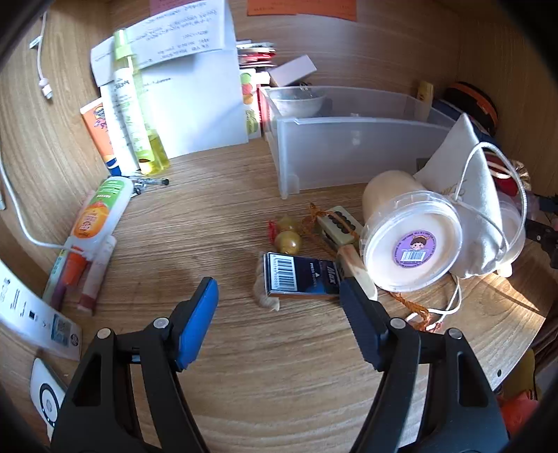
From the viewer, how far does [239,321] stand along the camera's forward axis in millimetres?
124

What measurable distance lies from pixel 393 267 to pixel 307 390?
0.09 metres

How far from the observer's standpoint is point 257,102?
269mm

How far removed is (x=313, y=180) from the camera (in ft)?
0.65

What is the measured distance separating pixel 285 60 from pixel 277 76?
83 mm

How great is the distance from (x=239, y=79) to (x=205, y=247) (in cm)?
21.8

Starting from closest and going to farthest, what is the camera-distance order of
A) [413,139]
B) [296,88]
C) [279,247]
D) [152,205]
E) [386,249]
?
[386,249] < [279,247] < [413,139] < [152,205] < [296,88]

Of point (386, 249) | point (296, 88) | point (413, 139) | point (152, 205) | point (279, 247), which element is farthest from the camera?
point (296, 88)

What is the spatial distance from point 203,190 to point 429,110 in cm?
34.0

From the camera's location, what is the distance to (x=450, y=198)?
103mm

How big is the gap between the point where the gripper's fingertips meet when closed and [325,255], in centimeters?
4.5

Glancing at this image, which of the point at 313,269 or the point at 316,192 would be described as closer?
the point at 313,269

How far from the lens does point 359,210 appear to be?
0.608ft

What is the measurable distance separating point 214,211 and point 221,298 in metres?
0.09

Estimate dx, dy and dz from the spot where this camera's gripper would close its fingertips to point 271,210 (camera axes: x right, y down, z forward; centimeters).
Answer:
(-0.6, -4.8, 6.1)

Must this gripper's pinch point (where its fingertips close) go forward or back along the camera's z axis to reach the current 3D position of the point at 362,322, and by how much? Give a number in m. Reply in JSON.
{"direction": "back", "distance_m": 0.052}

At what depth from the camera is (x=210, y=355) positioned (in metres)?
0.11

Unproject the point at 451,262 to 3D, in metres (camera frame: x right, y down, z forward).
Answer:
(0.113, 0.024, 0.105)

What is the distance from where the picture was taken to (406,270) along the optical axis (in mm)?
118

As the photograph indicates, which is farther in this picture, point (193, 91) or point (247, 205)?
point (193, 91)

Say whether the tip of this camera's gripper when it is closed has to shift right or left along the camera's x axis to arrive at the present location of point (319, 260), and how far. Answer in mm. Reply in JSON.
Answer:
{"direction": "right", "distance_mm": 26}

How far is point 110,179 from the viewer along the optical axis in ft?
0.66

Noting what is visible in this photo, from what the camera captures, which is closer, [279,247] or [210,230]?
[279,247]

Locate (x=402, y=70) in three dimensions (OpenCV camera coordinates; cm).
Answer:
(27.7, -34.9, 32.5)

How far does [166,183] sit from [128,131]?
0.321ft

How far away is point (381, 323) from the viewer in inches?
2.74

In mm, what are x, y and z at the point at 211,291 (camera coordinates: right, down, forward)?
(-34, 33, 103)
